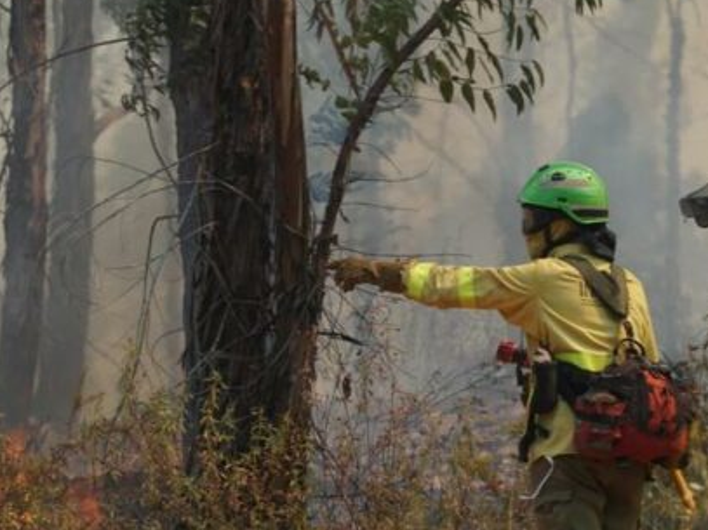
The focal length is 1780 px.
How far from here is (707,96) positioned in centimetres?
6357

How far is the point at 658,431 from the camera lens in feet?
19.9

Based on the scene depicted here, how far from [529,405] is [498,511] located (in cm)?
91

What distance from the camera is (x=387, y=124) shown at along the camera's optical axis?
45.0m

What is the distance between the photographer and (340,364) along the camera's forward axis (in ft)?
22.8

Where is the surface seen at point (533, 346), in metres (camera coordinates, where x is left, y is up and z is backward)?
(-0.65, -0.30, -6.43)

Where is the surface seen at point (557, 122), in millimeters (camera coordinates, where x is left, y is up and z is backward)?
(-6276, 4401, -54697)

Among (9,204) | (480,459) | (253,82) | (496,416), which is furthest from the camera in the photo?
(496,416)

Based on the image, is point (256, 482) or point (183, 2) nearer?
point (256, 482)

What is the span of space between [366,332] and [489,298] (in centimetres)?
128

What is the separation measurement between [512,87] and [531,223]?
64.7 inches

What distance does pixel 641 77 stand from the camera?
54.8 meters

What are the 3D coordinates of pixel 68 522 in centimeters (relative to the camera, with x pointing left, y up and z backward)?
(111, -101, -698)

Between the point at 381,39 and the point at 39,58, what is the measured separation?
30.4ft

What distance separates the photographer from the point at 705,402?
8172 millimetres

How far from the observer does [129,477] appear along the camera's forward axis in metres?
9.07

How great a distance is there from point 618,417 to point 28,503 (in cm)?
262

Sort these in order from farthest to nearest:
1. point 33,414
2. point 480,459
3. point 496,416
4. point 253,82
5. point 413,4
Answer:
1. point 496,416
2. point 33,414
3. point 413,4
4. point 253,82
5. point 480,459

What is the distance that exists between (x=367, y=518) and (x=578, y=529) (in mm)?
742

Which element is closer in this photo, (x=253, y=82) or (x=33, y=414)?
(x=253, y=82)

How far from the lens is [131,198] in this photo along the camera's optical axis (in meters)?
6.79

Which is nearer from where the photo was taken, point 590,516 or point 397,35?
point 590,516

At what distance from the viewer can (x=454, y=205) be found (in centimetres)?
5293
